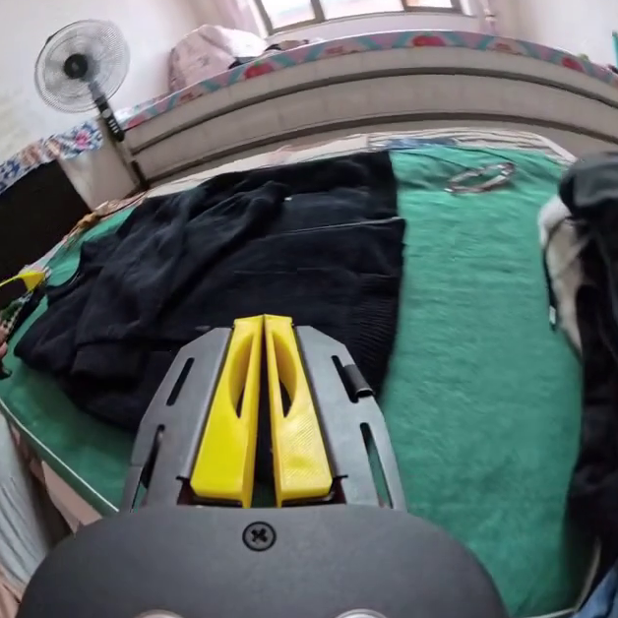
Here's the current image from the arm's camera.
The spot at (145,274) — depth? approx. 37.2 centimetres
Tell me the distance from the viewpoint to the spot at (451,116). approx. 100.6 centimetres
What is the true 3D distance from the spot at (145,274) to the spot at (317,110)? approx. 119.1 centimetres
